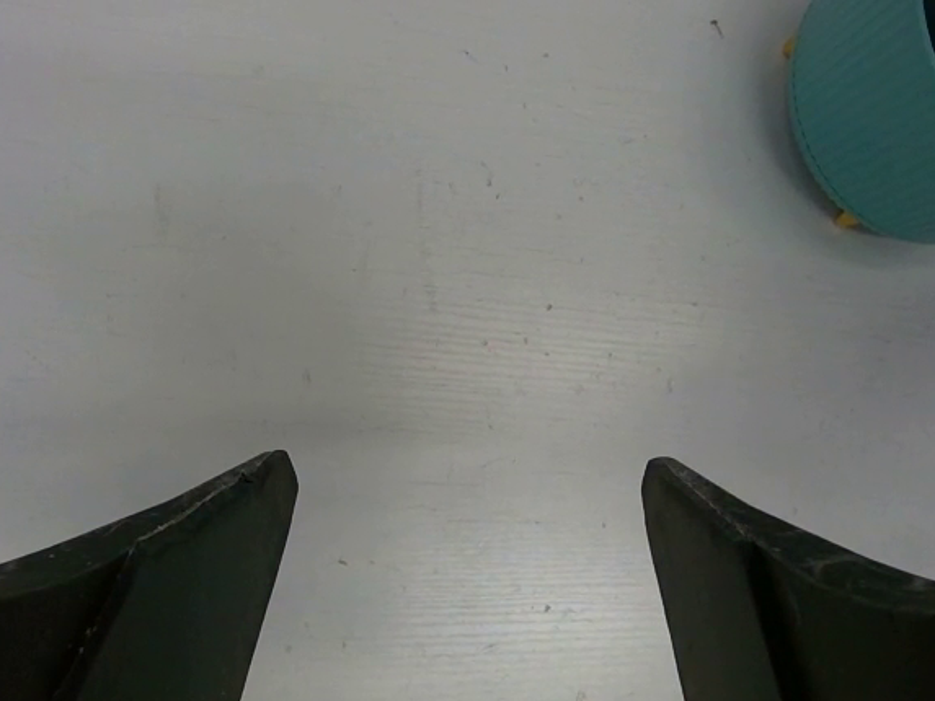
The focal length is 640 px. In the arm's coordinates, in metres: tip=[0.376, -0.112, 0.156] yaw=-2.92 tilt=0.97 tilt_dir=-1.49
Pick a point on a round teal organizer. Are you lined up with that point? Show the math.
Round teal organizer: pixel (886, 139)
Where the gripper would land if lowered straight down: (416, 456)
Error right in the picture ~ 0.178 m
Error up in the picture ~ 0.126 m
Picture right, in the arm's axes = (cos(yaw), sin(yaw)) = (cos(-2.92), sin(-2.92)) = (-0.976, -0.220)
Picture up, in the arm's axes = (-sin(yaw), cos(yaw)) = (0.220, -0.976)
Move = error right * picture right + error up * picture up = 0.178 * (-0.976, -0.220) + 0.126 * (0.220, -0.976) = (-0.146, -0.162) m
Goal = tip + move = (0.376, -0.112) + (-0.146, -0.162) = (0.230, -0.274) m
Distance to move = sqrt((-0.146)**2 + (-0.162)**2) = 0.218 m
Lined up (within 0.02 m)? 0.218 >= 0.02, so no
